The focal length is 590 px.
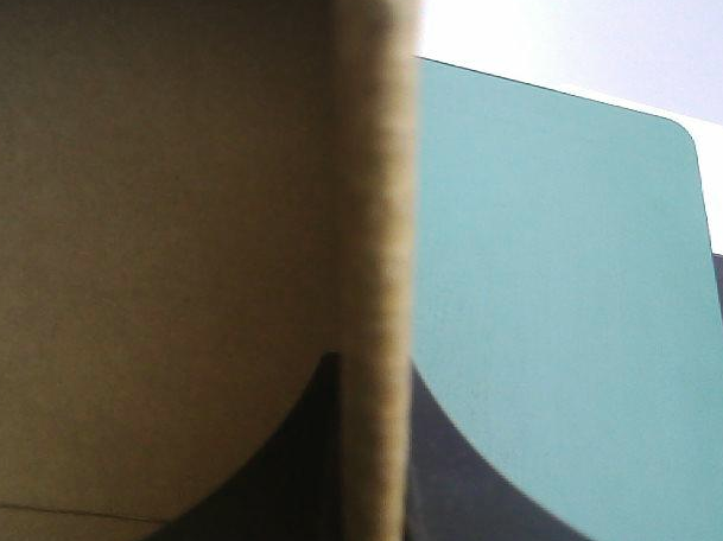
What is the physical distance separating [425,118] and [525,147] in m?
0.101

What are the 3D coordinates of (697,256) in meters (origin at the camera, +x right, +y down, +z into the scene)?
(0.315, -0.013, 0.557)

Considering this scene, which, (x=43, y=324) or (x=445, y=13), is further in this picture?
(x=445, y=13)

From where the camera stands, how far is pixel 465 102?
55.9cm

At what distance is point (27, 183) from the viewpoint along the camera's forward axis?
16.3 centimetres

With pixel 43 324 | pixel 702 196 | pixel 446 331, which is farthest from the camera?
pixel 702 196

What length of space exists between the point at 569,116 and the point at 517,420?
1.014ft

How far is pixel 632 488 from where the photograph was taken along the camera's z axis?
0.464 meters

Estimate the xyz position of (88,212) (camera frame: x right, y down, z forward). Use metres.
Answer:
(-0.077, -0.016, 0.166)

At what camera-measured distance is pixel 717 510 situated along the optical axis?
0.473 m

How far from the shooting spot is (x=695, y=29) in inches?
26.43

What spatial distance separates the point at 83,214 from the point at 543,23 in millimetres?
582

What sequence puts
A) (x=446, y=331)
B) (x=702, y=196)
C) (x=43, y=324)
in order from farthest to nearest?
(x=702, y=196), (x=446, y=331), (x=43, y=324)

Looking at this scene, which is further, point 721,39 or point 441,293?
point 721,39

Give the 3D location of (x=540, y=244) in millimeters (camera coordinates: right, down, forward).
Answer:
(159, -23, 521)

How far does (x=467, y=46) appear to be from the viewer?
58.0 cm

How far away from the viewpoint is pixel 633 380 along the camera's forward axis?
49.6cm

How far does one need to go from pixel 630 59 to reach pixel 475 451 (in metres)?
0.659

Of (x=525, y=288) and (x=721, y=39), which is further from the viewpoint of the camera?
(x=721, y=39)

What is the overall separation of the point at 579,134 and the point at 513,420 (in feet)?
0.964

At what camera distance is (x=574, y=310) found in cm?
50.6

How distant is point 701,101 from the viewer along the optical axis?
0.631 m

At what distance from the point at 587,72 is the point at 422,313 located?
333 millimetres
